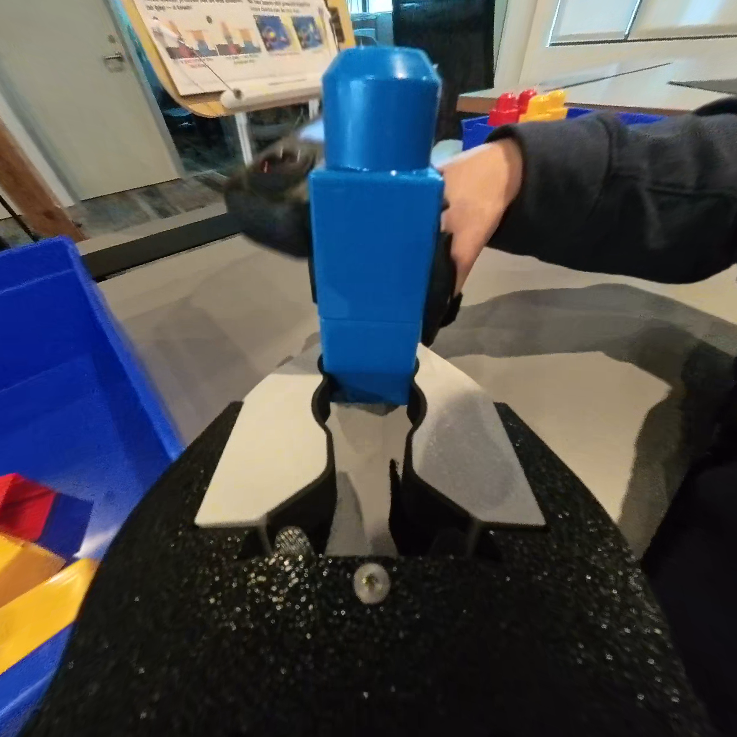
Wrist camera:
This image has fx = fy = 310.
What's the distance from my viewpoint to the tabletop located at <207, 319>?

Somewhere near 34.5 cm.

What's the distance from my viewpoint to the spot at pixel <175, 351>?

Somewhere near 31.0 cm.

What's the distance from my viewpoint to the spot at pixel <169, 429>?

Somewhere near 12.3 cm.

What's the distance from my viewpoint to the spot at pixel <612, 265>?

Somewhere near 23.5 cm.

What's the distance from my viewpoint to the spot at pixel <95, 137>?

Somewhere near 268.0 cm.

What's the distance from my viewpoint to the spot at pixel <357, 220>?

Somewhere near 7.6 cm.

